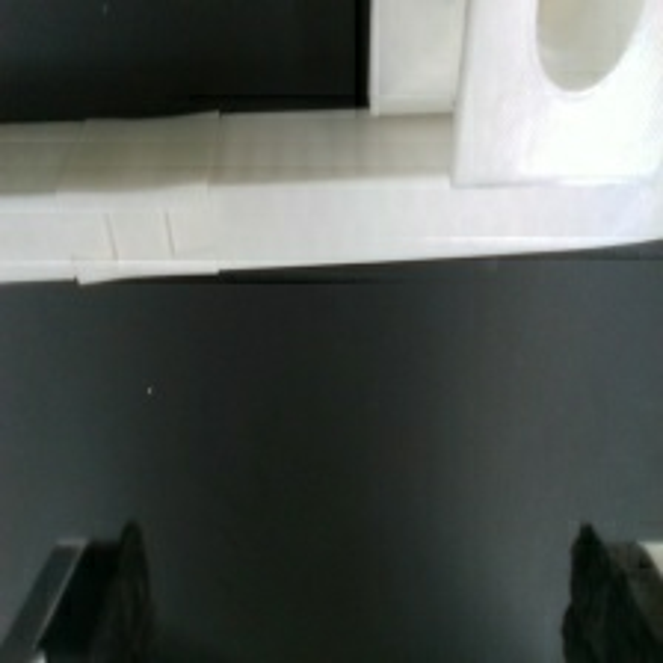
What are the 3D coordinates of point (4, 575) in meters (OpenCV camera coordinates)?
(-0.205, 0.087, 0.288)

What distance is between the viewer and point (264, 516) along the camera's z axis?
0.912 ft

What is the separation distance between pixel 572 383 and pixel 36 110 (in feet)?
0.841

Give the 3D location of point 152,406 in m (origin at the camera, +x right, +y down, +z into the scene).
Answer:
(-0.094, 0.023, 0.240)

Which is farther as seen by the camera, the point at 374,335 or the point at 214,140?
the point at 374,335

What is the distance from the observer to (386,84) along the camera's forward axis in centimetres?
17.3

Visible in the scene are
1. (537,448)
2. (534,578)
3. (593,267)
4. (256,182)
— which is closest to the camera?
(256,182)

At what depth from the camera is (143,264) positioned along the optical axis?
173 millimetres

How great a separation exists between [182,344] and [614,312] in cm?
21.1

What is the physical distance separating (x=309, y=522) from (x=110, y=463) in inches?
4.41

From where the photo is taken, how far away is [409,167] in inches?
6.48

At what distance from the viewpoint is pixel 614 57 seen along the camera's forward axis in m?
0.118

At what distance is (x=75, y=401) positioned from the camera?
236 millimetres

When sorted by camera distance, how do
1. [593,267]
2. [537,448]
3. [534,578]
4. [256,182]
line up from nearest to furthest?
[256,182]
[593,267]
[537,448]
[534,578]

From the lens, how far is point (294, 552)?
0.292 m

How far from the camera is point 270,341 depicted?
0.228 metres

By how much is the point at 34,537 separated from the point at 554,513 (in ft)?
1.025

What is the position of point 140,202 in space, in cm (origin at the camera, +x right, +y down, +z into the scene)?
(-6.9, -2.4, 16.5)

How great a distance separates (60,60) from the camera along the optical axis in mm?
173

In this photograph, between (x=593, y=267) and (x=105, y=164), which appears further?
(x=593, y=267)

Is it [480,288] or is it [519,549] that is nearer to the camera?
[480,288]

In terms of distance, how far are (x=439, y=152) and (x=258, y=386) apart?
0.117 metres

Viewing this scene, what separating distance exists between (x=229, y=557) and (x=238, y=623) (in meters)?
0.043
